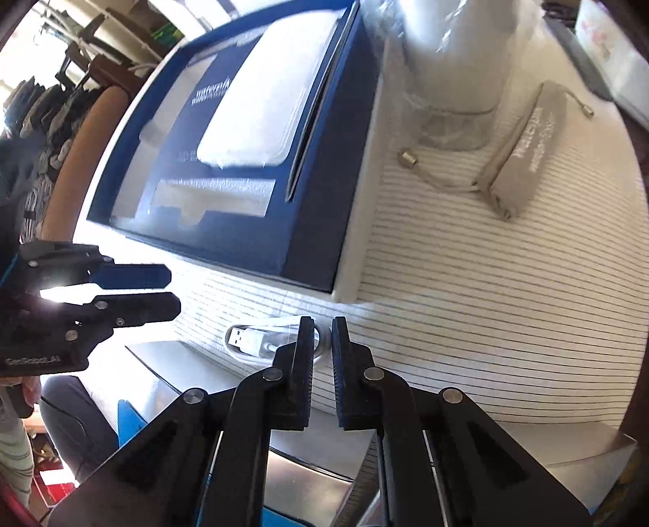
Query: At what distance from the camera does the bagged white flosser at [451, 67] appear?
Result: Around 7.3 cm.
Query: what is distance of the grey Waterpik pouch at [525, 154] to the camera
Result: Around 10.1 cm.
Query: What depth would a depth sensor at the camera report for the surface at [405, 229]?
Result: Around 13.4 cm.
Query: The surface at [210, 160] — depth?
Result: Around 9.1 cm.
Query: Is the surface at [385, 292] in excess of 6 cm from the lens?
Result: Yes.
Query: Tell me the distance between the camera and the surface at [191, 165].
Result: Around 10.0 cm.
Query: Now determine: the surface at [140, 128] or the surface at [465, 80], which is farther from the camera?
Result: The surface at [140, 128].
